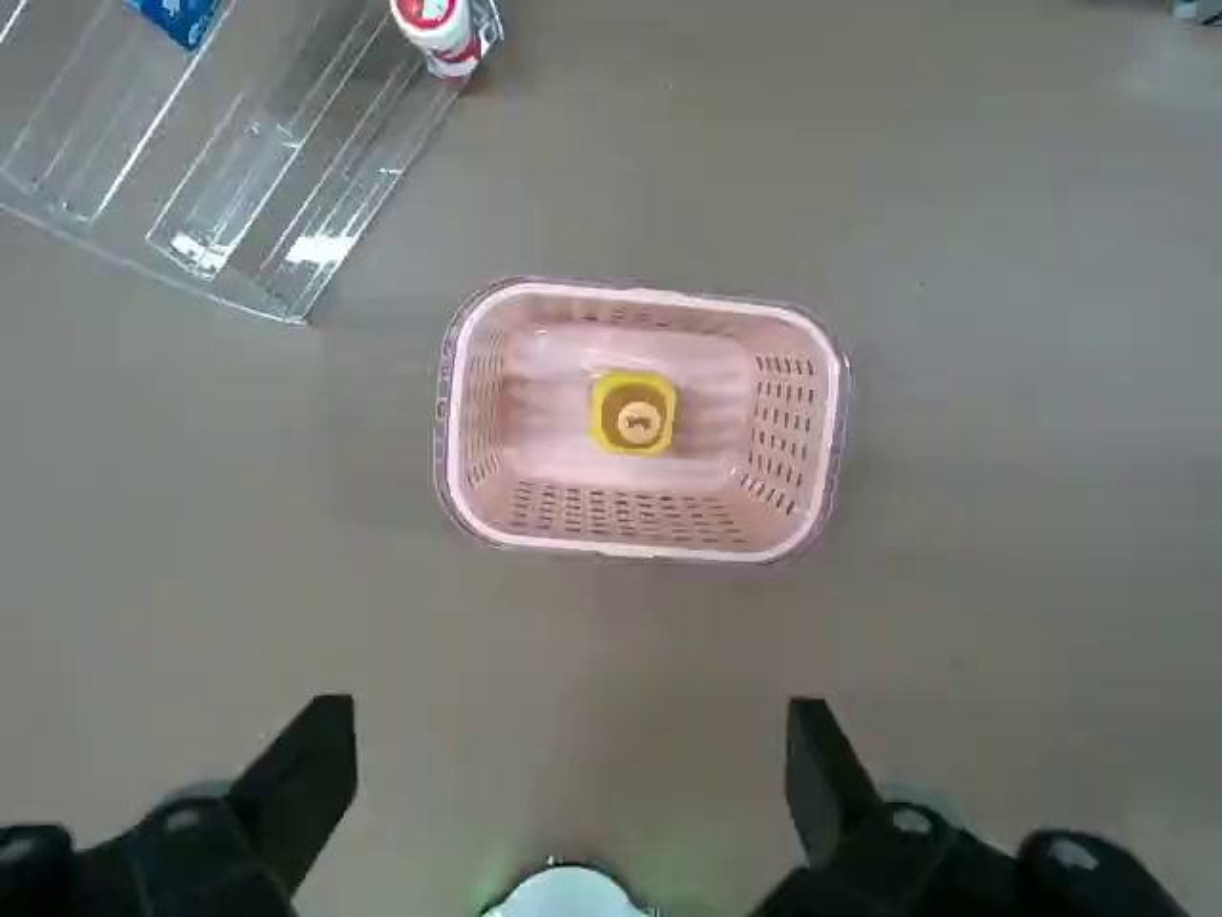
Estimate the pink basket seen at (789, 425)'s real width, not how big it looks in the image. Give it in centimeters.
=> 19.9 centimeters
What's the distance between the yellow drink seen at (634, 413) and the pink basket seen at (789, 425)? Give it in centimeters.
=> 18.2 centimeters
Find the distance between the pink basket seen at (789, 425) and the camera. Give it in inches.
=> 24.3 inches
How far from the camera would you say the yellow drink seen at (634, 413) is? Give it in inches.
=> 19.4 inches
